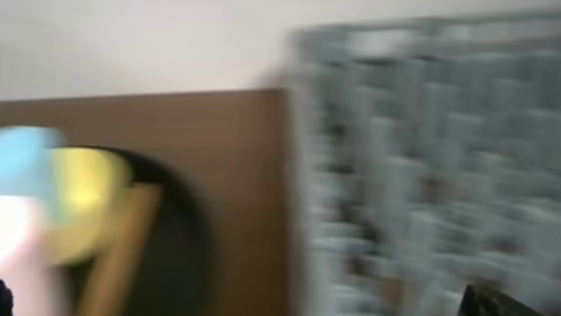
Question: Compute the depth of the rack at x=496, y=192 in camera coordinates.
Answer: 15.1 in

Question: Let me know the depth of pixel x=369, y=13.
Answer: 22.8 in

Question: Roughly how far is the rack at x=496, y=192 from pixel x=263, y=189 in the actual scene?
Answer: 7.5 in

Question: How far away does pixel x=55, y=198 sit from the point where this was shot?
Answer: 13.7 in

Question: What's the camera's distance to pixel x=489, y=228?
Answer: 13.6 in

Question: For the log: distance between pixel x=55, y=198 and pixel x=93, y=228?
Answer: 1.5 in

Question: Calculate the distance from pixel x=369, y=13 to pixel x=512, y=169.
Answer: 10.3 in

